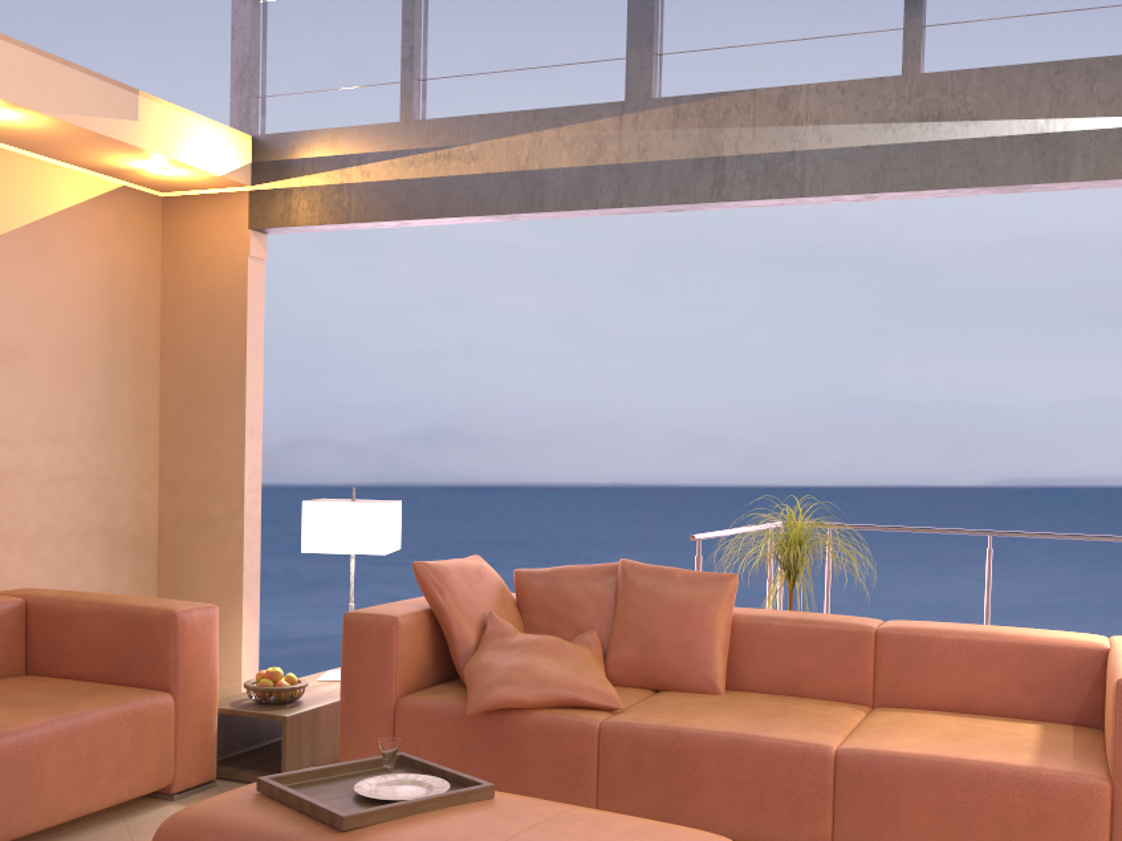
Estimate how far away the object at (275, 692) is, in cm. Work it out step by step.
Opposite edges: (243, 686), (306, 689)
Actual size ≈ 23.8 cm
Apparent size = sqrt((306 - 243)^2 + (689 - 686)^2) = 63 px
Focal length ≈ 1180 px
Distance = focal length * actual size / apparent size = 1180 * 23.8 / 63 = 445.8 cm
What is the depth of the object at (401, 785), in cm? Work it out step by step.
Opposite edges: (353, 786), (450, 786)
Actual size ≈ 24.3 cm
Apparent size = 450 - 353 = 97 px
Distance = focal length * actual size / apparent size = 1180 * 24.3 / 97 = 295.6 cm
